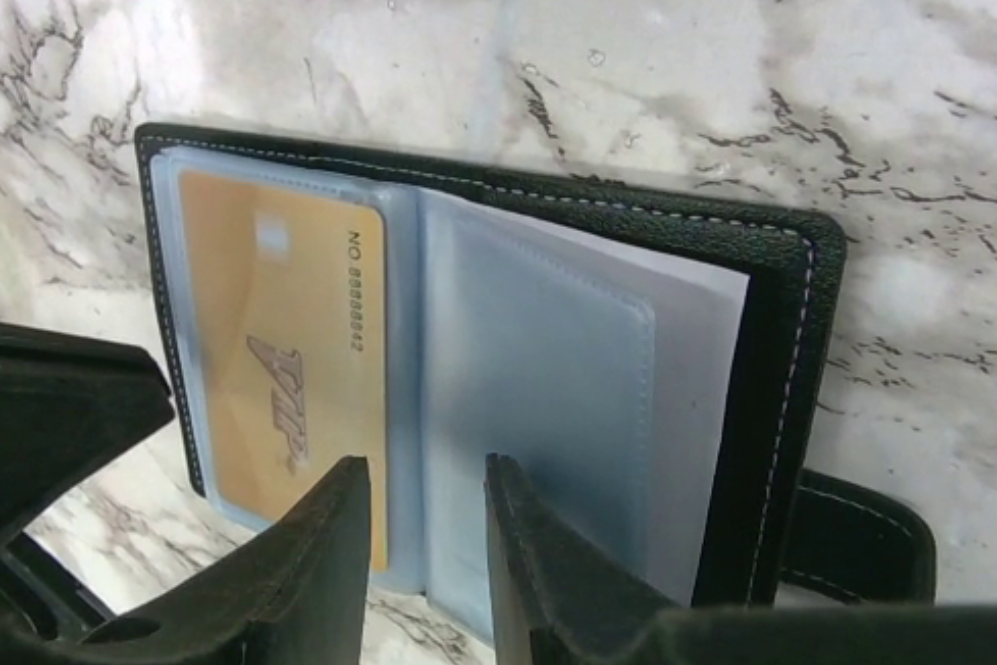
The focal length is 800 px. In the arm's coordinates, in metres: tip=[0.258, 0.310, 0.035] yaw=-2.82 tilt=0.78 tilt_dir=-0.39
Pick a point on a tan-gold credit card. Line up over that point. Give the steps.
Tan-gold credit card: at (286, 264)
Where the gripper would land: (460, 448)
Offset right in the picture ≈ -0.040 m
Offset up in the picture ≈ 0.031 m
Picture right, in the arm's axes = (cos(yaw), sin(yaw)) = (cos(-2.82), sin(-2.82)) = (-0.949, -0.316)
Picture up, in the arm's axes = (-sin(yaw), cos(yaw)) = (0.316, -0.949)
Move = offset right × picture right + offset up × picture up = -0.040 × (-0.949, -0.316) + 0.031 × (0.316, -0.949) = (0.048, -0.017) m
Target = tip + move = (0.258, 0.310) + (0.048, -0.017) = (0.306, 0.293) m
Distance to move = √(0.048² + (-0.017)²) = 0.051 m
Already lined up (within 0.02 m)? 0.051 ≥ 0.02, so no
